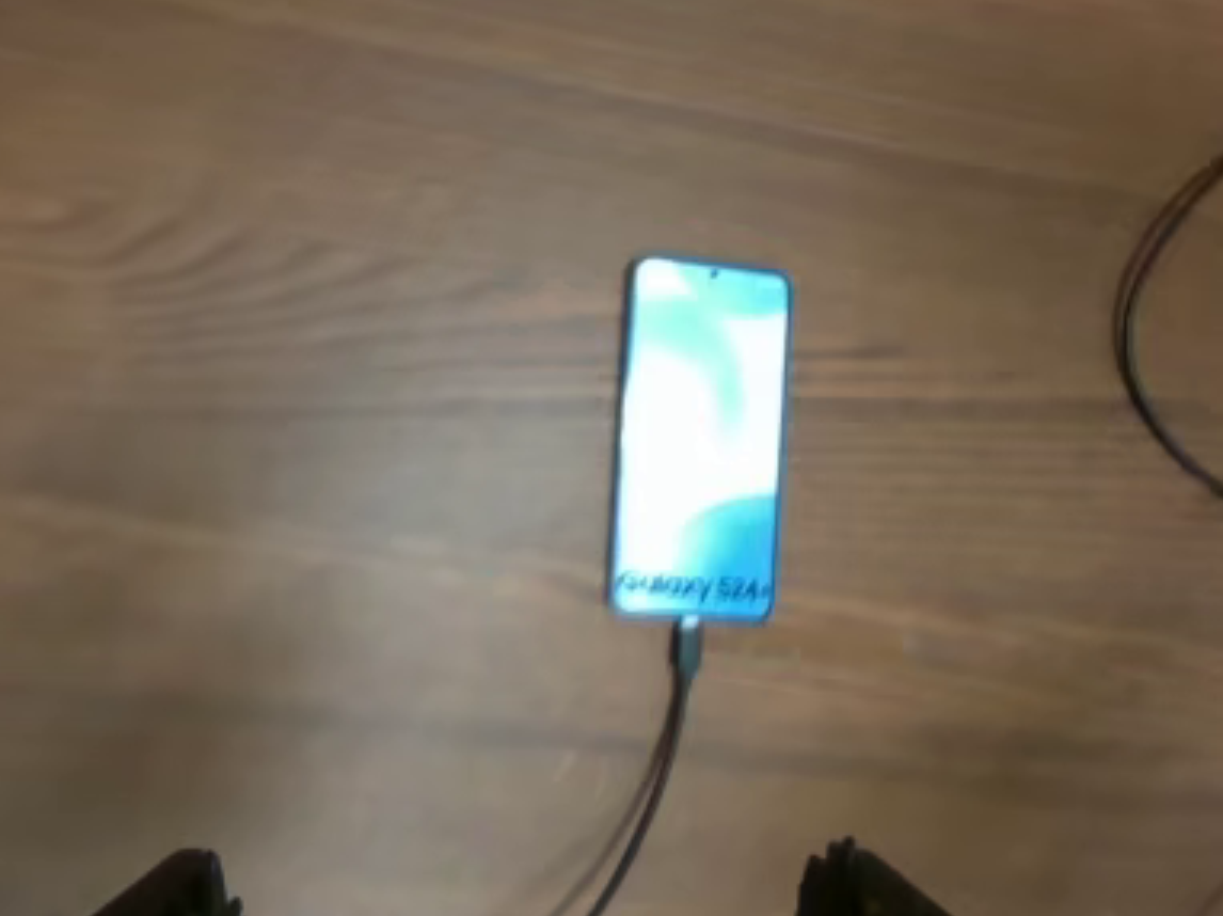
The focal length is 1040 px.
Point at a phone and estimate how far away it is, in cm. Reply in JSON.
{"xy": [709, 309], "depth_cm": 45.9}
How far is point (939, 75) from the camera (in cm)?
49.7
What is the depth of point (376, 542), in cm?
43.9
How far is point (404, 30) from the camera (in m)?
0.45
